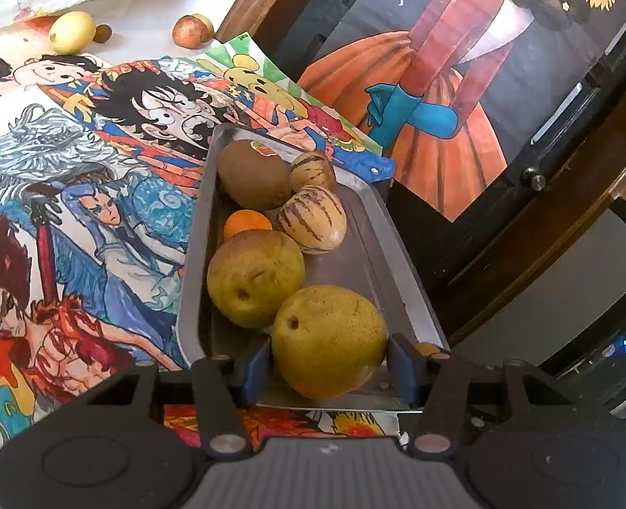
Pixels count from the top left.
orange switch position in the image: Not found.
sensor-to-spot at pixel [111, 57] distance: 0.328 m.
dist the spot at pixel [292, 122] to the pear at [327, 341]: 0.370 m.
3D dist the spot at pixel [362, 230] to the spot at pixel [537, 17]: 0.827 m.
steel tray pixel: [196, 270]
